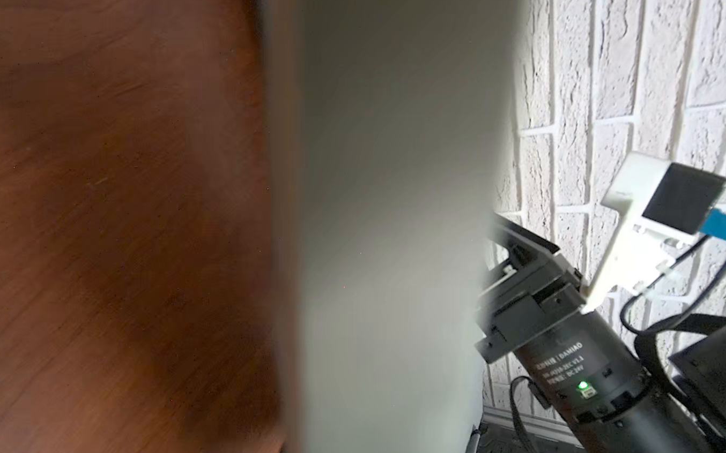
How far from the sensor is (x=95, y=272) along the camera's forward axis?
15.6 cm

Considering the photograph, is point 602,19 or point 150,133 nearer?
point 150,133

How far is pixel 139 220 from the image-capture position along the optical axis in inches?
6.83

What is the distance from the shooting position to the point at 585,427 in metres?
0.261

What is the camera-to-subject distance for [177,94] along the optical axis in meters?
0.191

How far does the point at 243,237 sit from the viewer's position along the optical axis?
0.233m

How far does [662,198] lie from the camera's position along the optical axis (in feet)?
0.786

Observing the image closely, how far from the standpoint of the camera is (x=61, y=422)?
0.144 meters

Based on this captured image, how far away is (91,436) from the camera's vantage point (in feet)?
0.503

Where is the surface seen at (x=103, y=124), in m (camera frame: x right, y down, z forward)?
(-0.121, -0.044, 0.158)

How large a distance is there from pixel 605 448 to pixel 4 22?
39.1 cm

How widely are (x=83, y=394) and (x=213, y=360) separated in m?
0.071

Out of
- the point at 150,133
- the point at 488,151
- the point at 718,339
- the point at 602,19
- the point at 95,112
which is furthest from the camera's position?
the point at 602,19

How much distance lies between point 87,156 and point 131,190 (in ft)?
0.076

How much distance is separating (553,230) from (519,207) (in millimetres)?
63

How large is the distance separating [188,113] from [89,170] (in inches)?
2.42

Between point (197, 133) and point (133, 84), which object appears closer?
point (133, 84)

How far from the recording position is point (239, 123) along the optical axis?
0.229 meters

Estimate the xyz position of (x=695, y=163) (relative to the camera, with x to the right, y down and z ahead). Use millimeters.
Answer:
(413, -74, 490)

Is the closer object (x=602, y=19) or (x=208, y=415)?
(x=208, y=415)

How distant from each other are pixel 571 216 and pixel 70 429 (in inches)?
24.76

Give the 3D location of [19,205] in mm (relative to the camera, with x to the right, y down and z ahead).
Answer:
(-136, -8, 131)

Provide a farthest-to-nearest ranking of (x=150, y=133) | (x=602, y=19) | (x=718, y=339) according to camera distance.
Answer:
(x=602, y=19), (x=718, y=339), (x=150, y=133)
